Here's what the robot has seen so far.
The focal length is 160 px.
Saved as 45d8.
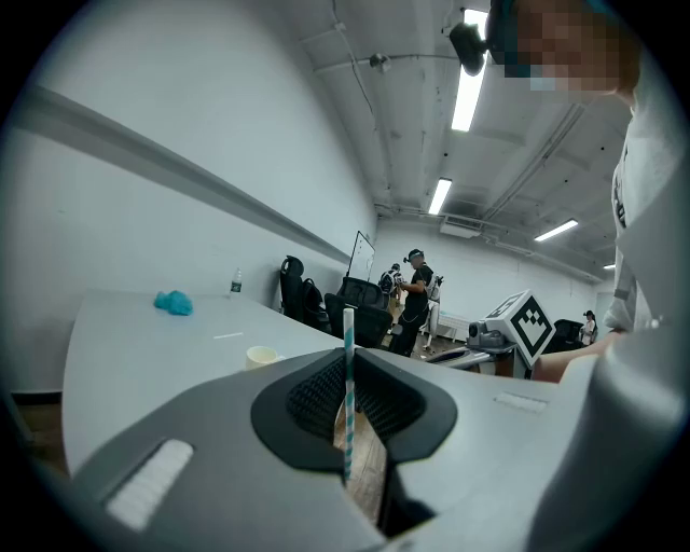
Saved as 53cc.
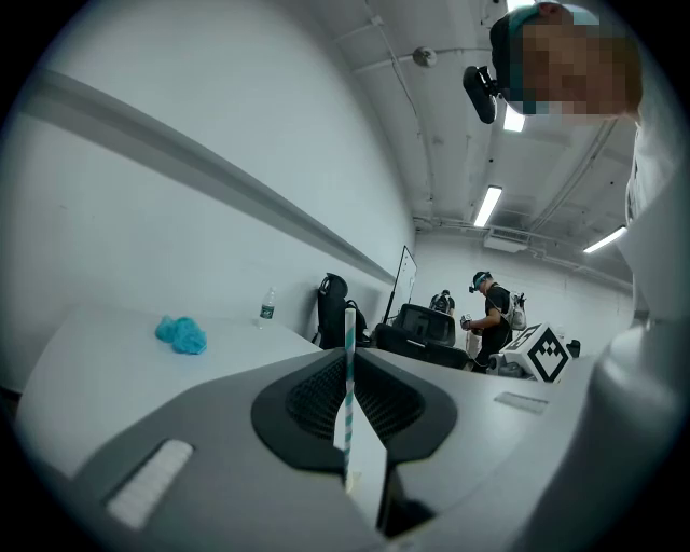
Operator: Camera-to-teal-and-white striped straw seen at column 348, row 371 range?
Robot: The teal-and-white striped straw seen at column 348, row 371 appears at a camera distance of 0.10 meters.
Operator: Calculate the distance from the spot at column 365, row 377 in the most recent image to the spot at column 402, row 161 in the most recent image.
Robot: The segment joining the spot at column 365, row 377 in the most recent image and the spot at column 402, row 161 in the most recent image has a length of 3.11 meters.
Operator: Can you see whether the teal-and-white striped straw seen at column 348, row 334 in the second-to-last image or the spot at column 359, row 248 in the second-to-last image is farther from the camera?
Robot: Between the teal-and-white striped straw seen at column 348, row 334 in the second-to-last image and the spot at column 359, row 248 in the second-to-last image, the more distant from the lens is the spot at column 359, row 248 in the second-to-last image.
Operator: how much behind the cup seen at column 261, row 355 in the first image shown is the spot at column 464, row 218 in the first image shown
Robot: Relative to the camera, the spot at column 464, row 218 in the first image shown is deeper than the cup seen at column 261, row 355 in the first image shown by 3.02 meters.
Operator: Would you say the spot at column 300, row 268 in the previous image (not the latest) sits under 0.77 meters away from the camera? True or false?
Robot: false
